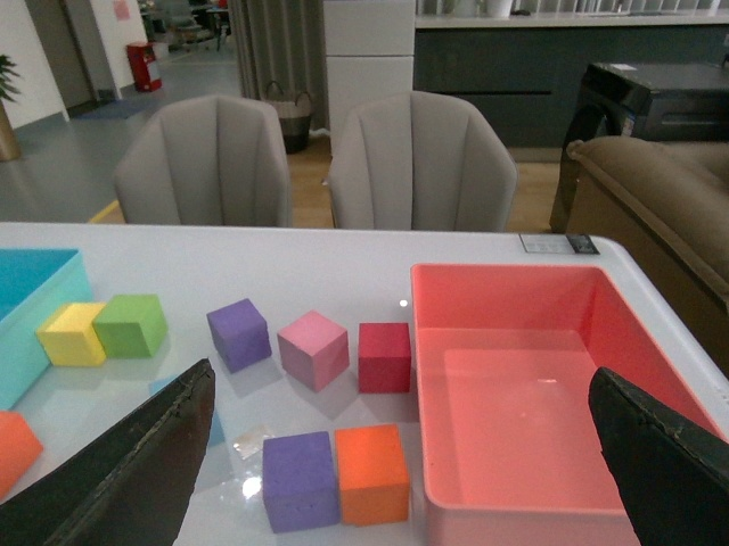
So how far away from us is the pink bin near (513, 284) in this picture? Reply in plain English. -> 601 mm, roughly.
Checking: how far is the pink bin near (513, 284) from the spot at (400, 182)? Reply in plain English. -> Around 530 mm, point to point.
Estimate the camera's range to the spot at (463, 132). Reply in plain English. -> The camera is 1041 mm from the spot at (463, 132).
